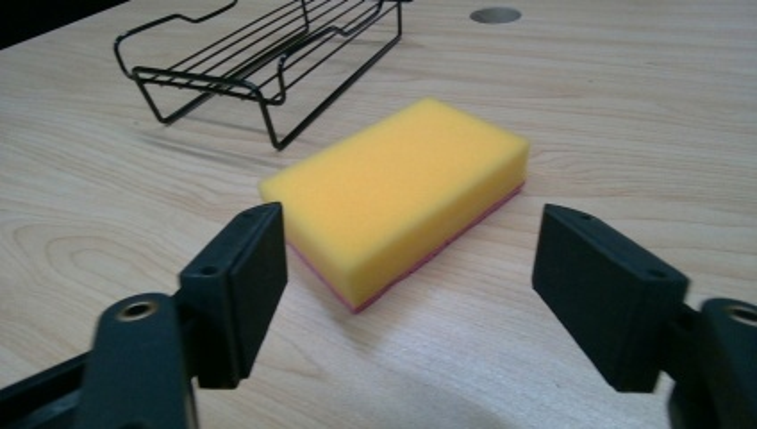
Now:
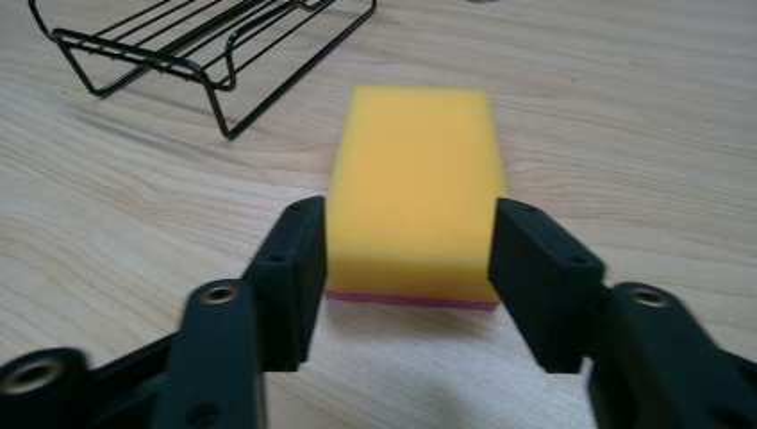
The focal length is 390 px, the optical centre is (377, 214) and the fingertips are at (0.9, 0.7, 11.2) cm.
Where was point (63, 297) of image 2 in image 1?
[146, 281]
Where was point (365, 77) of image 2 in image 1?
[396, 93]
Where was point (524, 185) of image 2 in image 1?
[550, 171]
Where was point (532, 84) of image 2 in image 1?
[553, 88]
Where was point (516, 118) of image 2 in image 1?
[539, 117]
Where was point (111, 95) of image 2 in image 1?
[175, 122]
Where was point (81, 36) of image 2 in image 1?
[156, 71]
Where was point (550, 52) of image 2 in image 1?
[568, 60]
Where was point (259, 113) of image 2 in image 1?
[303, 128]
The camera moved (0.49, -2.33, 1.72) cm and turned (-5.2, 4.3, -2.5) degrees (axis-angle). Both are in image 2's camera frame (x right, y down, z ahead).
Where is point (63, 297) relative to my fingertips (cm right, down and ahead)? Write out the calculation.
Match in image 1: (146, 281)
Lens distortion: small
With the camera's turn undone = (146, 281) rotated by (5.2, -4.3, 2.5) degrees = (105, 236)
Disparity in y = 236 - 297 = -61 px
Pixels from centre = 236 - 214 = 22 px
Depth = (focal length × move down - pixels from centre × move ahead) / disparity = (390 × (-2.33) - 22 × 1.72) / (-61) = (-908.7 - 37.84) / (-61) = -946.54 / (-61) = 15.5 cm
Right of the camera ≈ -12.7 cm
Down from the camera ≈ 3.4 cm
Offset = (right, down, depth) - fingertips = (-12.7, 3.4, 15.5) - (0.9, 0.7, 11.2) = (-13.6, 2.7, 4.3) cm
If I closed now, would that point be between the fingertips? no
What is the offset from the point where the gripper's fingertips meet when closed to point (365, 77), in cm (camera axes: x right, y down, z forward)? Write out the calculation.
Match in image 1: (396, 93)
Lens distortion: small
With the camera's turn undone = (396, 93) rotated by (5.2, -4.3, 2.5) degrees = (373, 53)
Disparity in y = 53 - 77 = -24 px
Pixels from centre = 53 - 214 = -161 px
Depth = (focal length × move down - pixels from centre × move ahead) / disparity = (390 × (-2.33) - (-161) × 1.72) / (-24) = (-908.7 - (-276.92)) / (-24) = -631.78 / (-24) = 26.3 cm
Right of the camera = (x - centre x) × depth / focal length = (365 - 377) × 26.3 / 390 = -0.8 cm
Down from the camera = (y - centre y) × depth / focal length = (77 - 214) × 26.3 / 390 = -9.2 cm
Offset = (right, down, depth) - fingertips = (-0.8, -9.2, 26.3) - (0.9, 0.7, 11.2) = (-1.7, -9.9, 15.1) cm
If I closed now, would that point be between the fingertips? no
